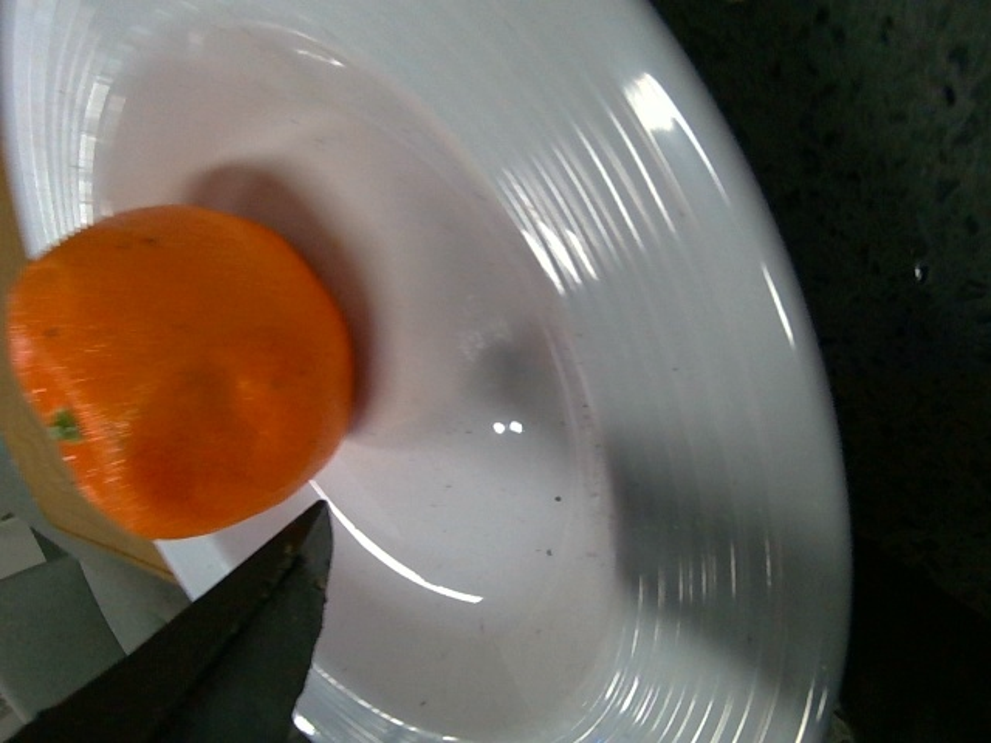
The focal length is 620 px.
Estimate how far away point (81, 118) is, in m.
0.141
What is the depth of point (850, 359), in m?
0.086
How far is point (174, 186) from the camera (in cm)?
14.3
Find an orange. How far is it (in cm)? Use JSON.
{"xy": [180, 347], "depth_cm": 10.8}
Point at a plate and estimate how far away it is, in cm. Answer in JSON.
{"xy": [582, 483], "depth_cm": 11.5}
